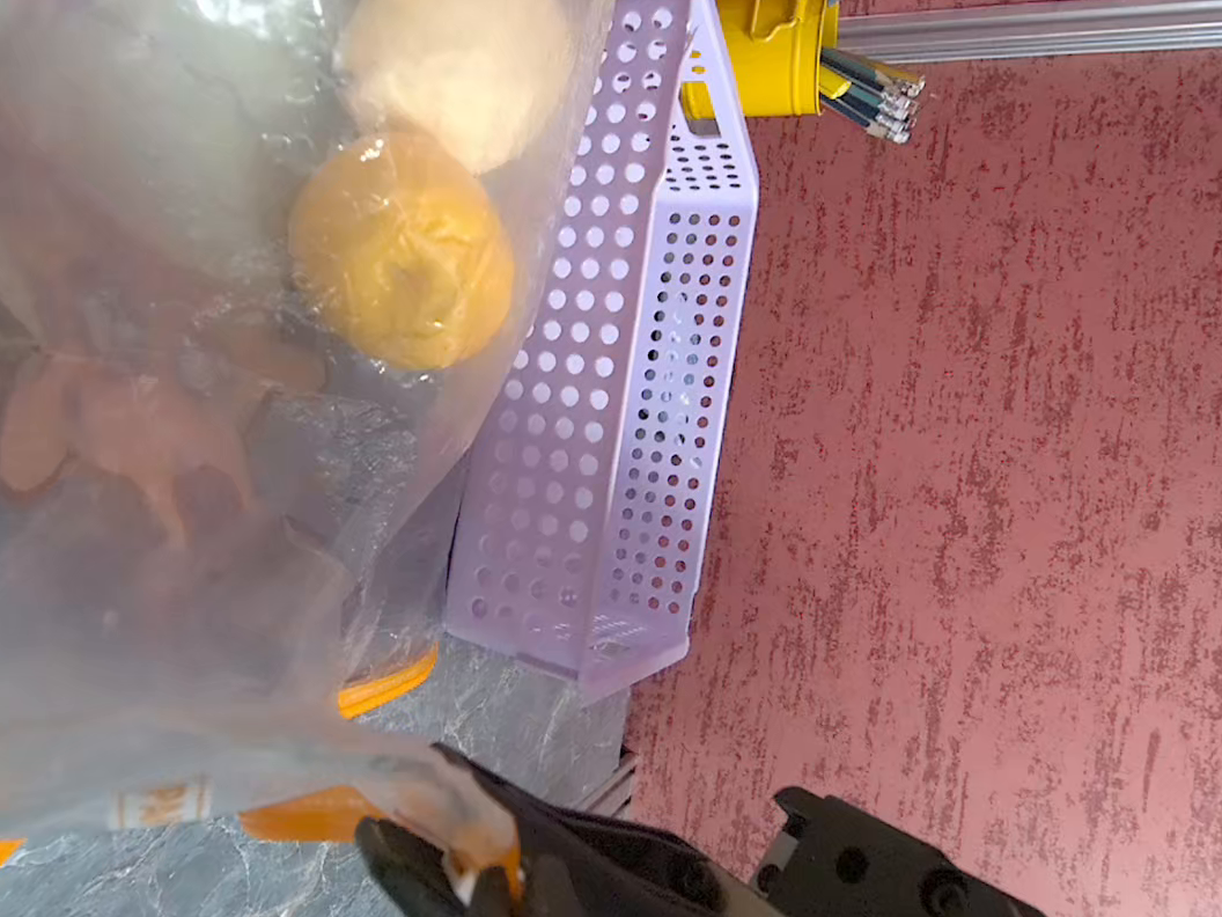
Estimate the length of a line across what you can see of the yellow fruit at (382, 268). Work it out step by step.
True span ≈ 6.4 cm
Opposite edges: (315, 311), (489, 201)
Apparent span = sqrt((489 - 315)^2 + (311 - 201)^2) = 206 px
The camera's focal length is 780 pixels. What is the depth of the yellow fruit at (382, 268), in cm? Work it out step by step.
Depth = focal length * true span / apparent span = 780 * 6.4 / 206 = 24.2 cm
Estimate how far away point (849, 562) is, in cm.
77.6
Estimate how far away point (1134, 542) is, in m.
0.689
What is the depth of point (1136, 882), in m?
0.662
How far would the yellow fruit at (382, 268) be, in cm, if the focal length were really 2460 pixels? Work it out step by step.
Depth = focal length * true span / apparent span = 2460 * 6.4 / 206 = 76.4 cm
